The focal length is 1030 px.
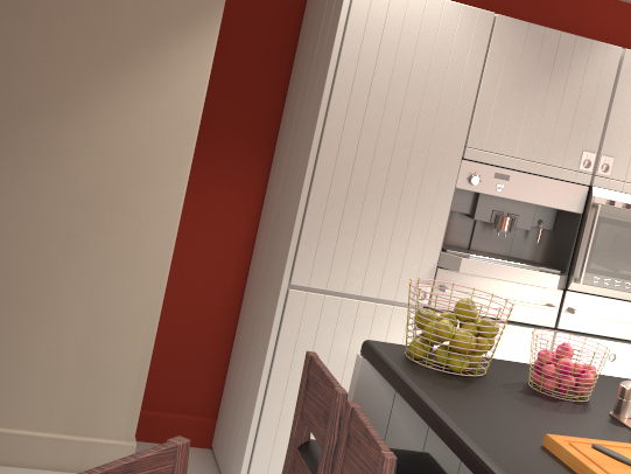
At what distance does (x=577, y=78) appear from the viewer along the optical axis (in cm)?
440

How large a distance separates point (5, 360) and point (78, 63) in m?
1.25

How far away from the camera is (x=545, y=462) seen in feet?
8.03

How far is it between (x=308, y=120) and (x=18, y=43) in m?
1.19

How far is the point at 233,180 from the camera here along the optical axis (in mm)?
4896

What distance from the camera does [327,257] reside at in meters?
4.29

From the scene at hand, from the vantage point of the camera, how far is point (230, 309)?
500 cm

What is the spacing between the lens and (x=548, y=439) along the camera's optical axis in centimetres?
256

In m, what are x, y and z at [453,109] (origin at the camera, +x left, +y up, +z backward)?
(-0.58, 0.54, -4.30)

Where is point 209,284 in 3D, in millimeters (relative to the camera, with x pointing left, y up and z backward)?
(498, -222, -4958)

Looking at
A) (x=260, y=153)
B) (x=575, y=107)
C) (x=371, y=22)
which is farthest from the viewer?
(x=260, y=153)

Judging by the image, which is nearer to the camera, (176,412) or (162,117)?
(162,117)

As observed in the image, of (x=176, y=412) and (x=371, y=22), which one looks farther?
(x=176, y=412)

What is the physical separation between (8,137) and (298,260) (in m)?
1.25

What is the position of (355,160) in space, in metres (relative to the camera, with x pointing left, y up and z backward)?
(-0.16, 0.31, -4.25)

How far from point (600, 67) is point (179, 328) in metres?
2.28

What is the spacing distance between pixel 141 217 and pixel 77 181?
30cm

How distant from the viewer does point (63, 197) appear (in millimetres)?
4316

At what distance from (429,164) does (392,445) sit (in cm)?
136

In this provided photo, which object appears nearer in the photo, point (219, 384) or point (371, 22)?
point (371, 22)

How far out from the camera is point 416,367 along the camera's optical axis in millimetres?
3134

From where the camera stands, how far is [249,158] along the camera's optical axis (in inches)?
193

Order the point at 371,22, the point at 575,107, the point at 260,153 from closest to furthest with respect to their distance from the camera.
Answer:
the point at 371,22
the point at 575,107
the point at 260,153
